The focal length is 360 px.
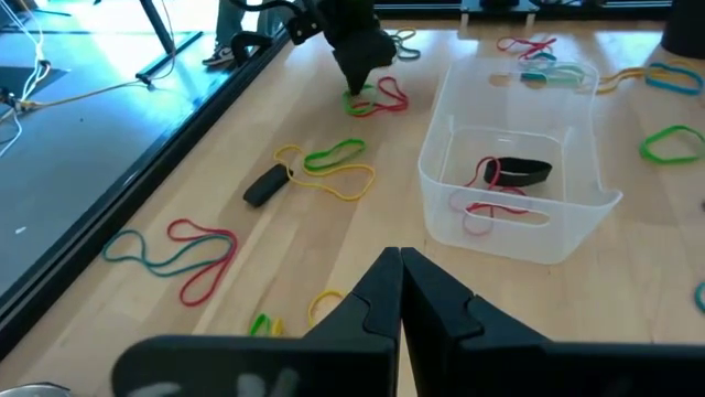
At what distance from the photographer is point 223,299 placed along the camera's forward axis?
305mm

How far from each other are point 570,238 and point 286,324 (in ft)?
0.739

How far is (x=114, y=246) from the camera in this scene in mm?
359

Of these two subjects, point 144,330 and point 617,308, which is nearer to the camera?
point 617,308

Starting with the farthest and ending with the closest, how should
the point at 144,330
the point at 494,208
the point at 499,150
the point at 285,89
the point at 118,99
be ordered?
the point at 118,99, the point at 285,89, the point at 499,150, the point at 494,208, the point at 144,330

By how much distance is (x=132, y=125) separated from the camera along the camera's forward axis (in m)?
2.256

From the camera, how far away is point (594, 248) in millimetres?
299

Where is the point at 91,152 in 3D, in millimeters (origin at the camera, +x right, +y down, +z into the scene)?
(-1565, -295, 2095)

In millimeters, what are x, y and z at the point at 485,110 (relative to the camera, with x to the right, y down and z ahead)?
(149, -106, 411)

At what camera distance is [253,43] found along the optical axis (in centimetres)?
61.3

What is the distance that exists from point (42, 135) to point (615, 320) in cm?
305.8

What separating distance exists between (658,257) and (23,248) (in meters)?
2.212

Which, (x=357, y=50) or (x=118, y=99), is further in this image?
(x=118, y=99)

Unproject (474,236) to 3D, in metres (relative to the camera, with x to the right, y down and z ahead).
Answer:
(0.098, 0.028, 0.294)

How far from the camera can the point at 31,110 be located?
2.532 metres

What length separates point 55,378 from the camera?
0.274 metres

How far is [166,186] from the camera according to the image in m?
0.413

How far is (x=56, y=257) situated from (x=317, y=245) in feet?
0.816

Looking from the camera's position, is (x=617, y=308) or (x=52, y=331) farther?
(x=52, y=331)

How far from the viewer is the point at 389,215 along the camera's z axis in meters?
0.347

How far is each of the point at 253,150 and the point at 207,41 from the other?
319.4 centimetres

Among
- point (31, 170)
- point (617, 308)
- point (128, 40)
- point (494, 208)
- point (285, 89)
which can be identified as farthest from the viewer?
point (128, 40)

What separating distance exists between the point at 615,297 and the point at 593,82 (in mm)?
314
